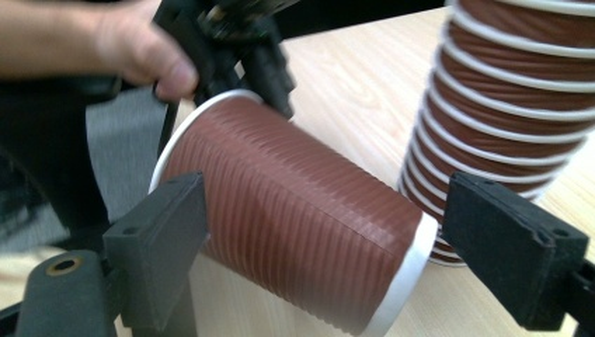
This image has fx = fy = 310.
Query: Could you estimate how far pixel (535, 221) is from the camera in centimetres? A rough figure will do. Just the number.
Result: 7
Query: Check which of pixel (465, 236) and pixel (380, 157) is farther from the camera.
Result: pixel (380, 157)
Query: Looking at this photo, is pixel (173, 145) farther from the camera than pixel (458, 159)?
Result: No
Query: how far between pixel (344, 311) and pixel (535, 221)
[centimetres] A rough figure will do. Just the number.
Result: 9
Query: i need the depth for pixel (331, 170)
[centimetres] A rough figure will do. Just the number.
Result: 14
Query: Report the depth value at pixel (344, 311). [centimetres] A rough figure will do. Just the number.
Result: 13
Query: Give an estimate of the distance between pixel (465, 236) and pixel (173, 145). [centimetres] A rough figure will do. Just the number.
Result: 13
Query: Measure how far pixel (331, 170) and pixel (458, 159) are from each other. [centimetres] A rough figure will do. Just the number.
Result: 8
